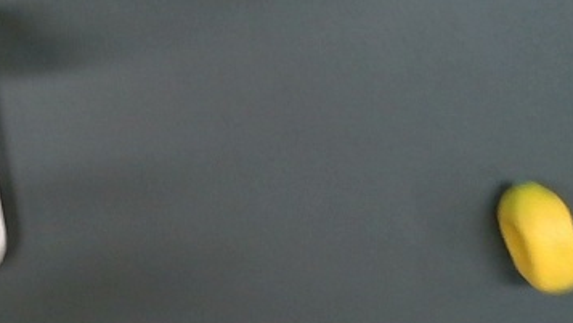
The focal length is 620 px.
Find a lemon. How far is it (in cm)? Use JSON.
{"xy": [541, 237], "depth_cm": 43.1}
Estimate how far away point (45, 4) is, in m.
0.46
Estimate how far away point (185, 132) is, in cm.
47.9
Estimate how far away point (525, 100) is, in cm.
45.6
